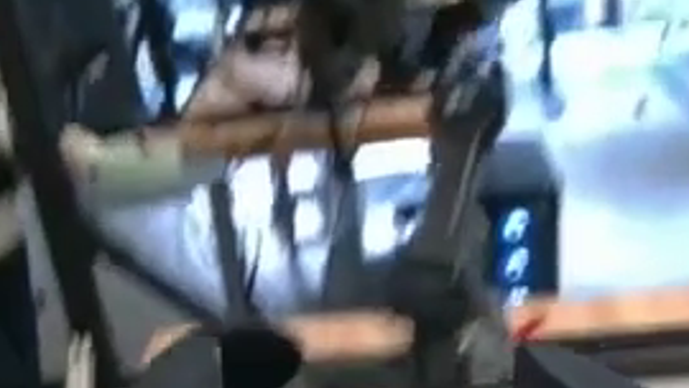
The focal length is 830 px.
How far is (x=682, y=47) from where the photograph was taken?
4762mm

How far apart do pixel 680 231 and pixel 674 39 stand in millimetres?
2066

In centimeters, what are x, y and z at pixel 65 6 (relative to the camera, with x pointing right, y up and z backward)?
(-77.5, 51.8, -229.0)

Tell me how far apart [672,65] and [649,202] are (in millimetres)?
1764

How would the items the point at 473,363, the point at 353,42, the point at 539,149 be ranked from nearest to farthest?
the point at 353,42 < the point at 473,363 < the point at 539,149

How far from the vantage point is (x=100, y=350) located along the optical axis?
0.815 metres

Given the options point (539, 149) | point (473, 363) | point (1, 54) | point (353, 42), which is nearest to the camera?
point (353, 42)

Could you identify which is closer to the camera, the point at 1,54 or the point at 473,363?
the point at 1,54

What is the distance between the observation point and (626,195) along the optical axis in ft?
10.926

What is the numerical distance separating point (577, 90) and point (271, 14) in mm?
4147

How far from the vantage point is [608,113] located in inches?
163.74

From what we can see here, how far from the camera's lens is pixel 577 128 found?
158.75 inches

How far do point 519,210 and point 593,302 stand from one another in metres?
1.413

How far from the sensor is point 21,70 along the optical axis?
0.752 meters

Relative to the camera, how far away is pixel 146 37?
93.94 inches

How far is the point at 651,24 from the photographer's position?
4717 millimetres

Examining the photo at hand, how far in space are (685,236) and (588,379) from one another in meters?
3.128

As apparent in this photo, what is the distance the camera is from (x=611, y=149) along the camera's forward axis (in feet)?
12.347

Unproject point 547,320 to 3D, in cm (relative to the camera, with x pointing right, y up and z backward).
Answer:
(22.7, -14.3, -93.6)

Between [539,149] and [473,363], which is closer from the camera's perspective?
[473,363]

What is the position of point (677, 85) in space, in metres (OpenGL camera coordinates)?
(1.723, 0.557, -4.393)

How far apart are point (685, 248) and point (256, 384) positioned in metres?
2.661
